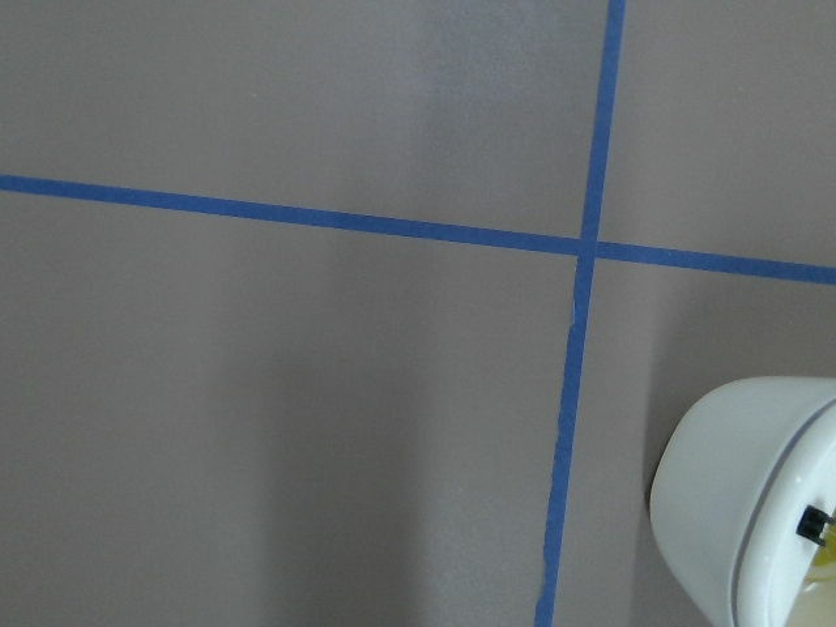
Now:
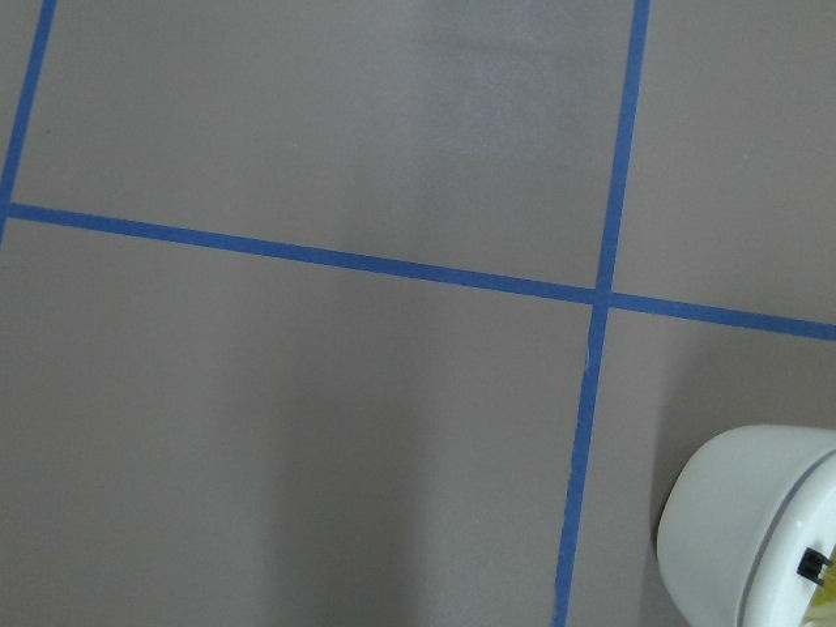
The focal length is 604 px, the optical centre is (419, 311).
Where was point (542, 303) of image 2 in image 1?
[524, 256]
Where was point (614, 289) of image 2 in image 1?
[600, 238]
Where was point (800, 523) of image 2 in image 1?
[799, 478]
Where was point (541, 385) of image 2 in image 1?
[524, 344]
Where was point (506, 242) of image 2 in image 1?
[483, 191]
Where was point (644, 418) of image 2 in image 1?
[635, 374]
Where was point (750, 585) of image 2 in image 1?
[745, 548]
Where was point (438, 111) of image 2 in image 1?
[406, 52]
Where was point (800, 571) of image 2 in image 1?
[799, 531]
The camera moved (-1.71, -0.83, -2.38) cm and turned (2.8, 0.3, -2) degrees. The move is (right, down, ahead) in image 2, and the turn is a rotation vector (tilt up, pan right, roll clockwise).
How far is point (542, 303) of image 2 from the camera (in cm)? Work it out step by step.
Match in image 1: (524, 256)
Lens distortion: small
Corrected for the turn = (524, 256) rotated by (-2.8, -0.3, 2) degrees = (522, 289)
Parallax in x = 522 - 542 = -20 px
Pixels from centre = 522 - 419 = 103 px
Depth = (focal length * move right - pixels from centre * move ahead) / parallax = (604 * (-1.71) - 103 * (-2.38)) / (-20) = (-1032.84 - (-245.14)) / (-20) = -787.7 / (-20) = 39.4 cm
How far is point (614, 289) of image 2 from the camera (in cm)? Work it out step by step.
Match in image 1: (600, 238)
Lens distortion: small
Corrected for the turn = (600, 238) rotated by (-2.8, -0.3, 2) degrees = (598, 274)
Parallax in x = 598 - 614 = -16 px
Pixels from centre = 598 - 419 = 179 px
Depth = (focal length * move right - pixels from centre * move ahead) / parallax = (604 * (-1.71) - 179 * (-2.38)) / (-16) = (-1032.84 - (-426.02)) / (-16) = -606.82 / (-16) = 37.9 cm
